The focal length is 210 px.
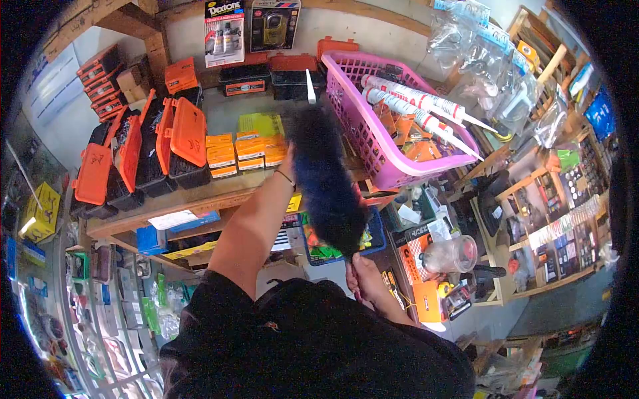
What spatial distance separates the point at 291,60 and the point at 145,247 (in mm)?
741

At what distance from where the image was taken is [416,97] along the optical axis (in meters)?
0.406

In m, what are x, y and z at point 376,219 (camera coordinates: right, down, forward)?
(0.285, 0.071, 0.867)

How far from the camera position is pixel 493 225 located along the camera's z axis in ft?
4.730

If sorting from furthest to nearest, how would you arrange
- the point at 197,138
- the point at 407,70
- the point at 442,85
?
the point at 442,85, the point at 407,70, the point at 197,138

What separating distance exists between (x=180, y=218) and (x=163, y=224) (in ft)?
0.142

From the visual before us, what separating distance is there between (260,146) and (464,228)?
7.832 feet

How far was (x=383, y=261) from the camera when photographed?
1.019m

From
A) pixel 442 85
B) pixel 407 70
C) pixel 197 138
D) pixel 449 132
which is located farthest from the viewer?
pixel 442 85

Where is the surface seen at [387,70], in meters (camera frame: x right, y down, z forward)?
(0.239, -0.419, 0.517)

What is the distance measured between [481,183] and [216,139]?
220.2 centimetres

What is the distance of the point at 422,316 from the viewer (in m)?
0.729

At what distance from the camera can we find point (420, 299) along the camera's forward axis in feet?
2.472

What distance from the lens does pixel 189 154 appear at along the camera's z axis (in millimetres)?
286

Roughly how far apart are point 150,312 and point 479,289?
2.849 meters

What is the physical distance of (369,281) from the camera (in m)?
0.380

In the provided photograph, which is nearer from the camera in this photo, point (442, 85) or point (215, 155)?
point (215, 155)

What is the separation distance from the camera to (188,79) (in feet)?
1.268

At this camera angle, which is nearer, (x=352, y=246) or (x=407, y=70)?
(x=352, y=246)

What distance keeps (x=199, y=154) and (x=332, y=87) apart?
0.376 meters

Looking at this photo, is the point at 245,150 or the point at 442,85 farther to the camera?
the point at 442,85

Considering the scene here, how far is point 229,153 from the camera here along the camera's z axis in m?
0.338

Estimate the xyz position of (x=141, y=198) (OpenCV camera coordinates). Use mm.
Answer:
(-368, -11, 327)
